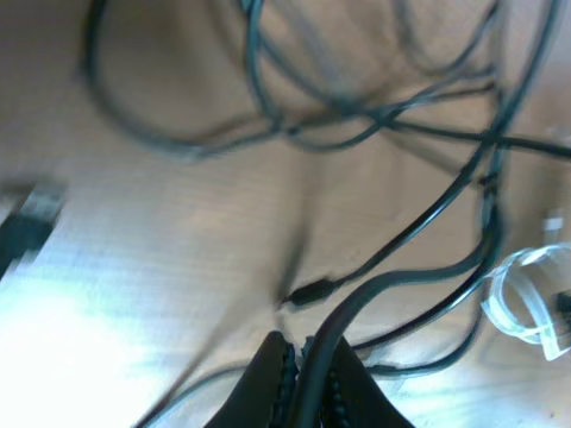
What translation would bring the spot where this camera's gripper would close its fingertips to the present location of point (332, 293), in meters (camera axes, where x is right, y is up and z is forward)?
(0.028, -0.019, 0.164)

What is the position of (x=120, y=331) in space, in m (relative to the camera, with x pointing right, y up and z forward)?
(-0.078, -0.055, 0.186)

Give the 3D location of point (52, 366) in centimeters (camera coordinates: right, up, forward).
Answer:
(-10.1, -6.7, 17.3)

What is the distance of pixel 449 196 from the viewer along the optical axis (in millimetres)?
316

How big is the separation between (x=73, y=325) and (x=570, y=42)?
51.4cm

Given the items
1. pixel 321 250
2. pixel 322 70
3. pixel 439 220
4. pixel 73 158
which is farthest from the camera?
pixel 439 220

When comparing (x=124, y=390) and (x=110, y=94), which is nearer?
(x=110, y=94)

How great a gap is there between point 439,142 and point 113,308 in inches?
9.91

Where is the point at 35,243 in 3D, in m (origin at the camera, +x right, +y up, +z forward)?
(-0.101, -0.012, 0.161)

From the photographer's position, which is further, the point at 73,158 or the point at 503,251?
the point at 503,251

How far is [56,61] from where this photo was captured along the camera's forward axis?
6.12 inches

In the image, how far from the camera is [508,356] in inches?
17.18

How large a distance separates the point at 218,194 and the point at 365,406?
0.156 metres

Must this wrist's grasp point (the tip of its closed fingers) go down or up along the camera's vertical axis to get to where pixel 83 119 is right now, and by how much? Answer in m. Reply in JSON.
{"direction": "up", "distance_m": 0.073}

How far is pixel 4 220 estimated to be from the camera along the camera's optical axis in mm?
155

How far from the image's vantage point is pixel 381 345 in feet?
0.980

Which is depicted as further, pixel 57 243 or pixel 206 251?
pixel 206 251

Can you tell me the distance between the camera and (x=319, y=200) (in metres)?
0.240

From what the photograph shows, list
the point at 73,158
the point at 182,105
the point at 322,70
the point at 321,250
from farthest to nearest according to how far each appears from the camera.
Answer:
1. the point at 321,250
2. the point at 322,70
3. the point at 182,105
4. the point at 73,158

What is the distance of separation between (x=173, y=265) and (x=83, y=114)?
0.079 m

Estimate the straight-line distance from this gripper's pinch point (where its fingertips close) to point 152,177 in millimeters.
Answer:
121

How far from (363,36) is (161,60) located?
0.128 m

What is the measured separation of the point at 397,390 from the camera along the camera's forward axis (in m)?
0.322

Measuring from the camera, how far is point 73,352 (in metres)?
0.176

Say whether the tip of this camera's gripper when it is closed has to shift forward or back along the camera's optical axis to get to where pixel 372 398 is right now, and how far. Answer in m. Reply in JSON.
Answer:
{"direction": "back", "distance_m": 0.033}

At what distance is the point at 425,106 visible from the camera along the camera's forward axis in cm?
28.1

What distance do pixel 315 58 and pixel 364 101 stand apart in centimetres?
4.6
